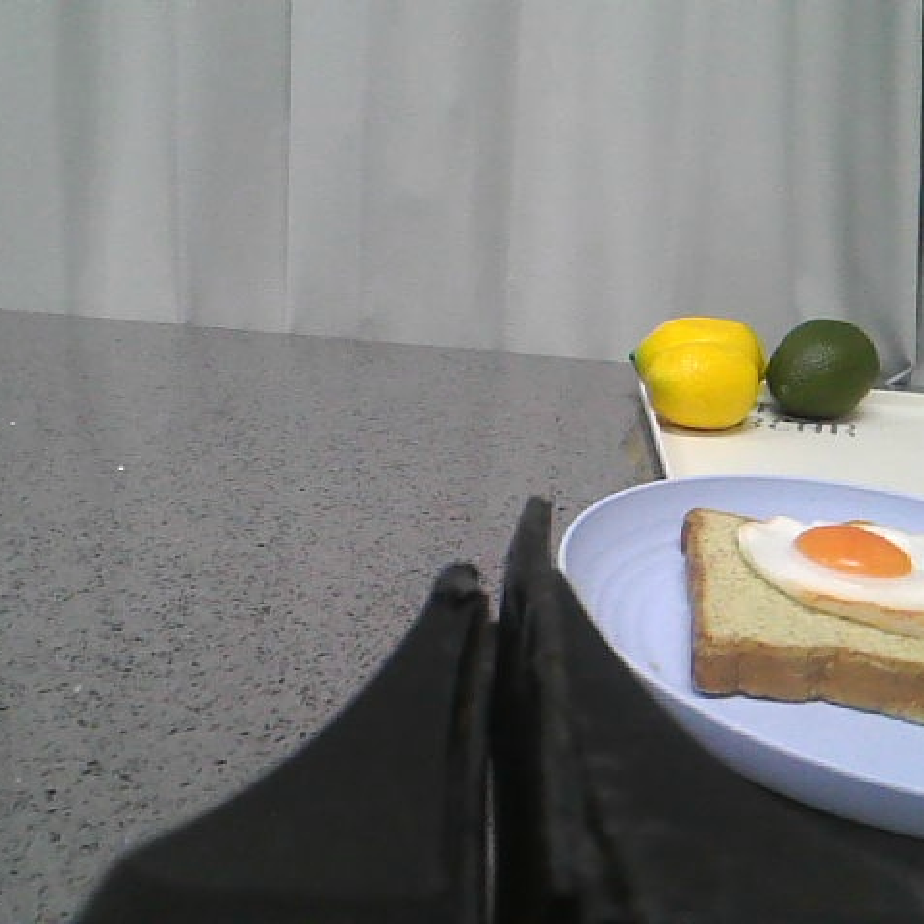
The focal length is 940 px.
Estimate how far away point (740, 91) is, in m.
0.725
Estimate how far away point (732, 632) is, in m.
0.306
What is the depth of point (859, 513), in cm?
42.6
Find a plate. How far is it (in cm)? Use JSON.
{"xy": [853, 778], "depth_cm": 23.1}
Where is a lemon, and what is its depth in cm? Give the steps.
Position in the image: (699, 384)
Endpoints: (645, 385), (759, 385)
Size in pixels = 759 - 645 = 114 px
Actual size: about 7.1 cm
Depth = focal length * actual size / size in pixels = 940 * 7.1 / 114 = 58.5 cm
